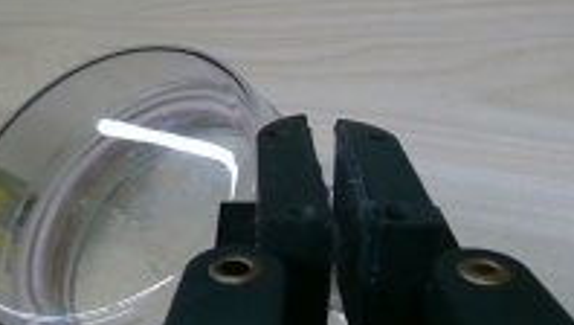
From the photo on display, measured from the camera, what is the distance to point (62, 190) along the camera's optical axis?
174mm

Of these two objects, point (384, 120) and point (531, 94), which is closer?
point (531, 94)

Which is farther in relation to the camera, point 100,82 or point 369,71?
point 369,71

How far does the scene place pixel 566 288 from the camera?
0.191 m

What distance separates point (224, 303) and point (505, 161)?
0.586 ft

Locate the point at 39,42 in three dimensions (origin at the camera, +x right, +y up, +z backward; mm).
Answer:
(-177, 86, -438)

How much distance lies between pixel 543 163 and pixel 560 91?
0.105 feet

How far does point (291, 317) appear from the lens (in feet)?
0.265

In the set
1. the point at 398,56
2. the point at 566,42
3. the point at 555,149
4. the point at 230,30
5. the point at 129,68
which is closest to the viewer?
the point at 129,68

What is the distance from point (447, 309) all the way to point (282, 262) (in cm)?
2.1

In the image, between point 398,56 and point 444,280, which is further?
point 398,56

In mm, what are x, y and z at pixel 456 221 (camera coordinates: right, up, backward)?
(58, -20, -219)

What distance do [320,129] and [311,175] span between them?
0.606ft

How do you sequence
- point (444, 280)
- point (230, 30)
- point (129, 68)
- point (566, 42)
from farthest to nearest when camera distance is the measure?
1. point (230, 30)
2. point (566, 42)
3. point (129, 68)
4. point (444, 280)

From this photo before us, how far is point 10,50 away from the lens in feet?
1.483

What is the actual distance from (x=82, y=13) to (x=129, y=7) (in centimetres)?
4.6

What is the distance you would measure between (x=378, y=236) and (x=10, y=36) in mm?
462

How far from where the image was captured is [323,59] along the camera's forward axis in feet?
0.975

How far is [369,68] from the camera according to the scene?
0.280 meters

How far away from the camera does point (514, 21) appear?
260 millimetres

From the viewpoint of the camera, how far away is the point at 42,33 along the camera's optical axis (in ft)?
1.461

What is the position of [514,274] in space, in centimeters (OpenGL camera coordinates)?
(2.6, -1.3, -7.3)

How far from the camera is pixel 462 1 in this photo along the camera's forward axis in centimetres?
28.0
